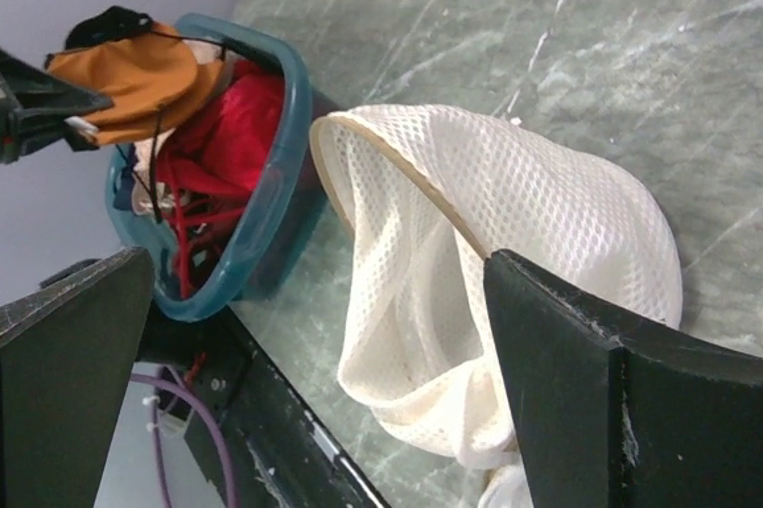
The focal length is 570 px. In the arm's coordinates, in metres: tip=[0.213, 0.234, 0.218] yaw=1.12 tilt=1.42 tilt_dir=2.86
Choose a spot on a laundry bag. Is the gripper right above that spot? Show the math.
Laundry bag: pixel (452, 188)
Spot straight below the gripper: (654, 361)
Error right in the picture ≈ -0.024 m
Error up in the picture ≈ 0.063 m
Picture right, in the arm's axes = (cos(yaw), sin(yaw)) = (cos(1.12), sin(1.12)) = (0.436, 0.900)
Picture up, in the arm's axes = (-sin(yaw), cos(yaw)) = (-0.900, 0.436)
Move = error right × picture right + error up × picture up = -0.024 × (0.436, 0.900) + 0.063 × (-0.900, 0.436) = (-0.067, 0.006) m
New position = tip + move = (0.213, 0.234) + (-0.067, 0.006) = (0.146, 0.240) m
Distance to move = √((-0.067)² + 0.006²) = 0.067 m
Lined up (within 0.02 m)? 0.067 ≥ 0.02, so no
